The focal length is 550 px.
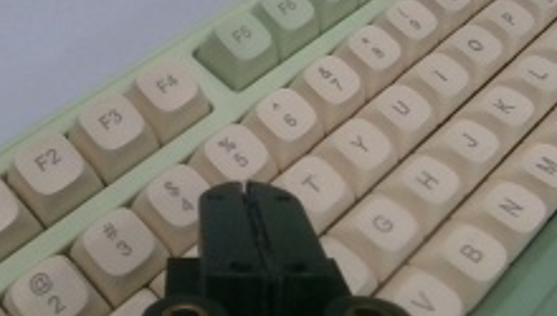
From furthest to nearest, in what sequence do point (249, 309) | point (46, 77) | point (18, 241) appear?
1. point (46, 77)
2. point (18, 241)
3. point (249, 309)

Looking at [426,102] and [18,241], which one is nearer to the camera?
[18,241]

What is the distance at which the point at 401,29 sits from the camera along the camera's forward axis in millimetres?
177

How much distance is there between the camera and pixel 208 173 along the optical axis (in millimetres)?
138

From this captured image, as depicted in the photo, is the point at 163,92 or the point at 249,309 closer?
the point at 249,309

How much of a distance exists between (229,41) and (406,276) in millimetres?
79

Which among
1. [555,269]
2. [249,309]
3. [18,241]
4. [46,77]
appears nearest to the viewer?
[249,309]

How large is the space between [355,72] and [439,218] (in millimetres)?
49

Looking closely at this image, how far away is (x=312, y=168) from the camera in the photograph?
145 millimetres

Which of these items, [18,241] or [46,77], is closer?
[18,241]

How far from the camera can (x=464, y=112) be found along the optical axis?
0.169 metres

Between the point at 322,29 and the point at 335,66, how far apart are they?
0.023 meters

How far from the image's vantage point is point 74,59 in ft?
0.652

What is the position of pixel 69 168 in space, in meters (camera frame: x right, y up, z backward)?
(-0.051, -0.002, -0.127)

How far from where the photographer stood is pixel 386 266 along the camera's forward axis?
0.135m

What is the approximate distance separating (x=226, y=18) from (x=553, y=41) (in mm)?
102

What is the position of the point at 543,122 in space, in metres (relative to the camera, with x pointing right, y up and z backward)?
(0.075, 0.010, -0.175)

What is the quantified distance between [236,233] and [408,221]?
0.071 m

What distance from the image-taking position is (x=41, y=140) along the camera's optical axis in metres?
0.128

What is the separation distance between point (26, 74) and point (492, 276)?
162mm

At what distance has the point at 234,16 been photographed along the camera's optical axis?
0.536 feet

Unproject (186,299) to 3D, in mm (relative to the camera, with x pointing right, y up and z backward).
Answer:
(-12, -18, -70)

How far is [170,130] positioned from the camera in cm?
14.6
